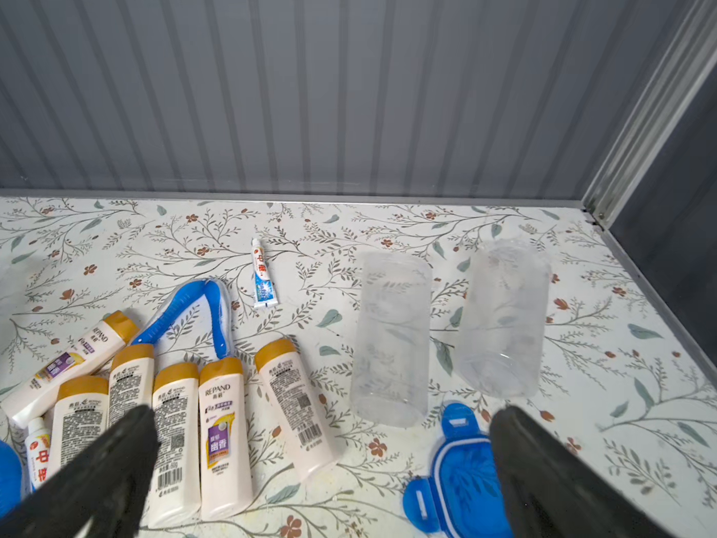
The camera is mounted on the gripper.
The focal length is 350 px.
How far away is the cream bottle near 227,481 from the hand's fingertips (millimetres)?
Approximately 238 millimetres.
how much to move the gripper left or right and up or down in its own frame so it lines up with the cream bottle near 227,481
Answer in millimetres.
Move 82 millimetres left and 201 millimetres down.
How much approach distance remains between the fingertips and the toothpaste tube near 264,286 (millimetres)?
That'd be 298 millimetres.
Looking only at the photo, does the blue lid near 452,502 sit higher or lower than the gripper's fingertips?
The blue lid near 452,502 is lower in the photo.
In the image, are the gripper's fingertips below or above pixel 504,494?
In the image, the gripper's fingertips are above pixel 504,494.
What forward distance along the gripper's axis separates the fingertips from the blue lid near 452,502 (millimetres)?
99 millimetres from the fingertips.
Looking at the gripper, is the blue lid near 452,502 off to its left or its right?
Confirmed: right.
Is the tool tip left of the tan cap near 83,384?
no
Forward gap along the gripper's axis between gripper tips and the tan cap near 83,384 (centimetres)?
About 16.9 centimetres, forward only.
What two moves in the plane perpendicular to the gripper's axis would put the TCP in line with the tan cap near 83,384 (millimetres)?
Shift 238 millimetres left and 185 millimetres down.
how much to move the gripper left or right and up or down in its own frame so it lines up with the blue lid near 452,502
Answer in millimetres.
Move 101 millimetres right and 227 millimetres down.
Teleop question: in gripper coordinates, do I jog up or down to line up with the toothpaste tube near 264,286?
Move down.
